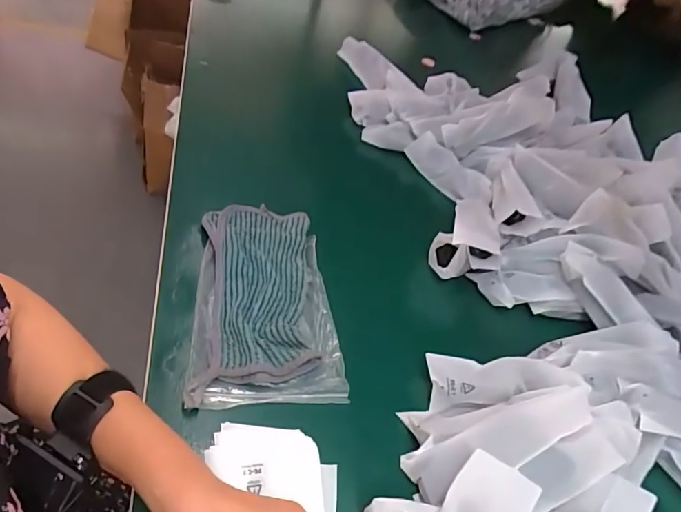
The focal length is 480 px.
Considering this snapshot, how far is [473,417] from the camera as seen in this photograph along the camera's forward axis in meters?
0.424

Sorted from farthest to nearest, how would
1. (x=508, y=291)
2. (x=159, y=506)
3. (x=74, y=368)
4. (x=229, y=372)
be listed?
(x=508, y=291)
(x=229, y=372)
(x=74, y=368)
(x=159, y=506)

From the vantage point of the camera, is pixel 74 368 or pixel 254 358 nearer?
pixel 74 368

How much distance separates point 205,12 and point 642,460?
36.01 inches

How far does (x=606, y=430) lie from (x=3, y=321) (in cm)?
46.5

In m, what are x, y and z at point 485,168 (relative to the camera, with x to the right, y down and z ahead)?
(0.184, -0.110, 0.693)

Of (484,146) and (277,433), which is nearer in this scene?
(277,433)

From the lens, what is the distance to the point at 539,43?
1158 millimetres

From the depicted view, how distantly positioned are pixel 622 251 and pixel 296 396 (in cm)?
38.3

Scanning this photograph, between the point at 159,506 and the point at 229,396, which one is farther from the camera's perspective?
the point at 229,396

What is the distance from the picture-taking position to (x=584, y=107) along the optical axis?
2.921ft

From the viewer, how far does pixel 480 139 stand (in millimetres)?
705

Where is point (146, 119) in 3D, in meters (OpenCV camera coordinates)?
(-0.575, -0.396, 1.391)

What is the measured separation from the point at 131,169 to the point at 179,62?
0.960 m

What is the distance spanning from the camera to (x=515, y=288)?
1.829ft

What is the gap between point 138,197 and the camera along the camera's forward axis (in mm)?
2281

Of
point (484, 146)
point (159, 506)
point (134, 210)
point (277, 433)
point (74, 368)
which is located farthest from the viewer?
point (134, 210)

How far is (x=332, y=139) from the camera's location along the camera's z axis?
2.498 ft

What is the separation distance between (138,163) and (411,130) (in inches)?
72.25

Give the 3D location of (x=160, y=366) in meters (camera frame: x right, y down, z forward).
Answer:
(-0.162, 0.100, 0.405)

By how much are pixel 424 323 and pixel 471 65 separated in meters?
0.649

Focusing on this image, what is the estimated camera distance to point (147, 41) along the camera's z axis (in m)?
1.476

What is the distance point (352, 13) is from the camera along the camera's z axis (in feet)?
4.126
